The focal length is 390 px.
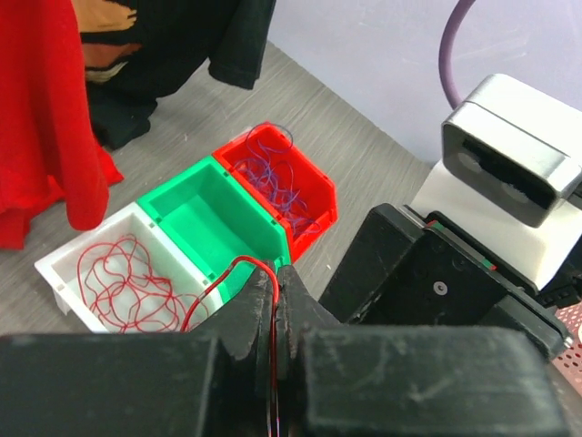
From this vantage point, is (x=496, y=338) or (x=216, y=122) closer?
(x=496, y=338)

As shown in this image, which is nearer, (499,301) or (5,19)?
(499,301)

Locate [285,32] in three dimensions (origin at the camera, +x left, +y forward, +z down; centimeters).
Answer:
(1.1, 79.7, -37.7)

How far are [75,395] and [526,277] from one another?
0.539ft

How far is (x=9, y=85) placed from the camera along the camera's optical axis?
0.236 meters

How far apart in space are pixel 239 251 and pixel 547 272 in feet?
1.423

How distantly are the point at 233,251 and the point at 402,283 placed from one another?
39.9cm

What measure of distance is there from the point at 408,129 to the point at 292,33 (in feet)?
1.003

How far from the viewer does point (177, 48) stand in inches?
19.43

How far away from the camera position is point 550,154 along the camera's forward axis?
0.115 metres

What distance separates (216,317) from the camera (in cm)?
9.0

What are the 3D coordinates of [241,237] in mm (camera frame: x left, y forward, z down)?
(71, 557, 27)

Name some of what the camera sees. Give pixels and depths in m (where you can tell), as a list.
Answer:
- thin red cable [275, 299]
- white bin [56, 274]: 0.374 m

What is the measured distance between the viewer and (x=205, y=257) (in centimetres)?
52.7

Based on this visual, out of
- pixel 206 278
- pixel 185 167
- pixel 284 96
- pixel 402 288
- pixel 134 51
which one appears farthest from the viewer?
pixel 284 96

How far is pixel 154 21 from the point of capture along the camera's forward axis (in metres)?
0.456

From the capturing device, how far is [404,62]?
0.731 m

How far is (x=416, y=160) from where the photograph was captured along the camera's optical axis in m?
0.816
